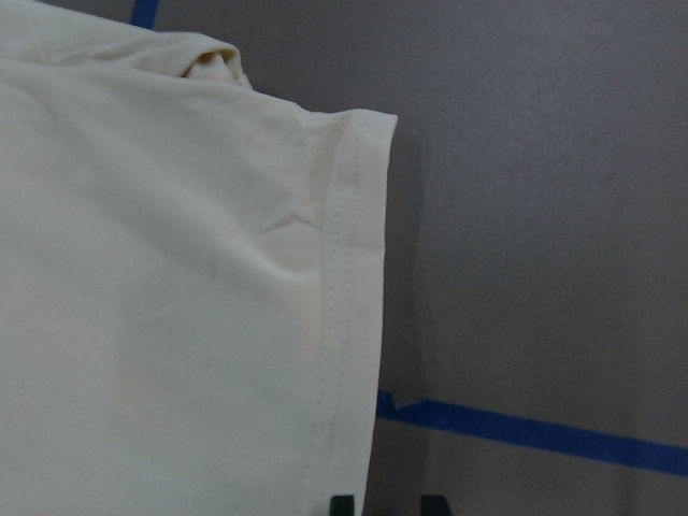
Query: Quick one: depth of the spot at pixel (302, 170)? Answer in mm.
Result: Its depth is about 189 millimeters.
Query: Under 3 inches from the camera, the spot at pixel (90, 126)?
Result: no
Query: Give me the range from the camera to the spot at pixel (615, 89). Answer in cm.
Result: It's 19.9 centimeters away.
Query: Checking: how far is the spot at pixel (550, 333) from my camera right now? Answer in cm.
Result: About 18.6 centimeters from the camera.
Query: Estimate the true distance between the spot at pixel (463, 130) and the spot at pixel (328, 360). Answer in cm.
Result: I get 10.4 centimeters.
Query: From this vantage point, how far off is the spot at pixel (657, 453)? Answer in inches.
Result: The spot at pixel (657, 453) sits about 7.1 inches away.
